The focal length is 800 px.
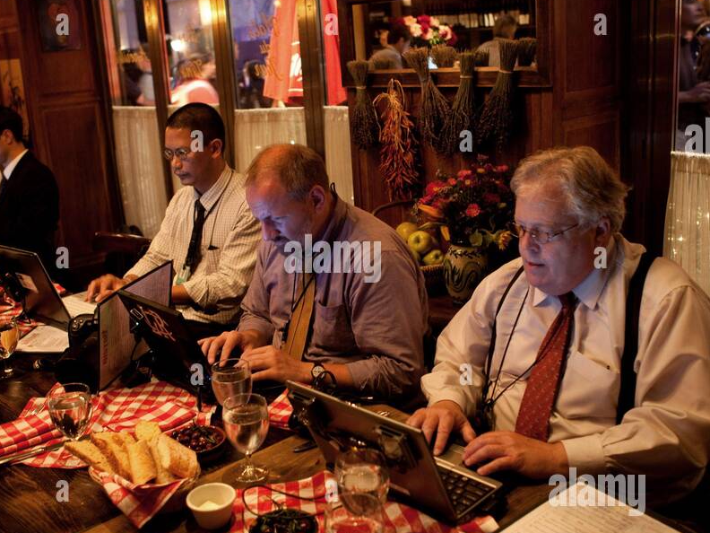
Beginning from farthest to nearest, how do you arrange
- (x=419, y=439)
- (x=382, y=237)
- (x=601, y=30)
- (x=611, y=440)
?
1. (x=601, y=30)
2. (x=382, y=237)
3. (x=611, y=440)
4. (x=419, y=439)

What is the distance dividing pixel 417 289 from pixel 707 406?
3.13ft

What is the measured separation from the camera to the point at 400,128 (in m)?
3.84

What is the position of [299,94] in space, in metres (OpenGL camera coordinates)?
(-0.35, 1.07, -5.06)

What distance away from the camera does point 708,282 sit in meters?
3.29

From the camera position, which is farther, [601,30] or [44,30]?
[44,30]

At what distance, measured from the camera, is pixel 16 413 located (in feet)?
7.28

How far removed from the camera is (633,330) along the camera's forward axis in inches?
77.4

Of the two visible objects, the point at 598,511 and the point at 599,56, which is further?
the point at 599,56

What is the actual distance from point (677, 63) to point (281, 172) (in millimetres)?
1774

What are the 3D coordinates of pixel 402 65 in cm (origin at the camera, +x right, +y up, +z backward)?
(23, 97, -397)

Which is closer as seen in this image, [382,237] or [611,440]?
[611,440]

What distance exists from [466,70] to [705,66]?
0.94 m

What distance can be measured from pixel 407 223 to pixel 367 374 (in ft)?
4.84

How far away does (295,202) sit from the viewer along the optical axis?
249 cm

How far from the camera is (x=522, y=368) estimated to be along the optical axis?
217 centimetres

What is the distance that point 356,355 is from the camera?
262cm

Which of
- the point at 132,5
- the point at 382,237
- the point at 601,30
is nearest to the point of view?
the point at 382,237

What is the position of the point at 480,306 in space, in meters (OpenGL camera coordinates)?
(0.35, -0.11, -2.25)

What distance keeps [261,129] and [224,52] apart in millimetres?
628

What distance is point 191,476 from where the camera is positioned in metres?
1.73

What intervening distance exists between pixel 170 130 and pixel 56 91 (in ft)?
12.4

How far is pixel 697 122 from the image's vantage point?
3.25 m
